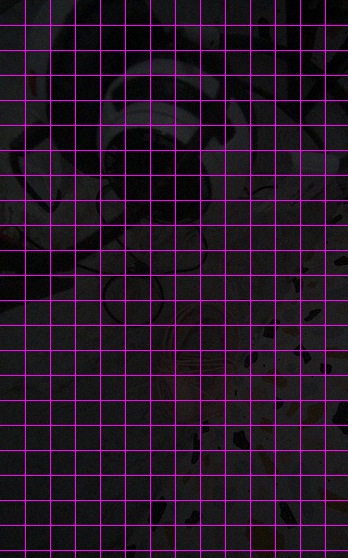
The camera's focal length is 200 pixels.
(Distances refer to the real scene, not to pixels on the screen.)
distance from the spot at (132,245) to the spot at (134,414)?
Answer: 34.6 centimetres
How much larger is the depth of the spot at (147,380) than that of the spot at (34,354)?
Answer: 8.9 centimetres
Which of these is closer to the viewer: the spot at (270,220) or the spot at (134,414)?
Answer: The spot at (134,414)
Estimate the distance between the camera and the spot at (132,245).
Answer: 36.8 centimetres
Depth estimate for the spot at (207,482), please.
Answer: 42.2 centimetres
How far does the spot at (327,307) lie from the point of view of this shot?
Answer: 47.9 centimetres
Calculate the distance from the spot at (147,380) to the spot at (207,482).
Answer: 25.7 centimetres
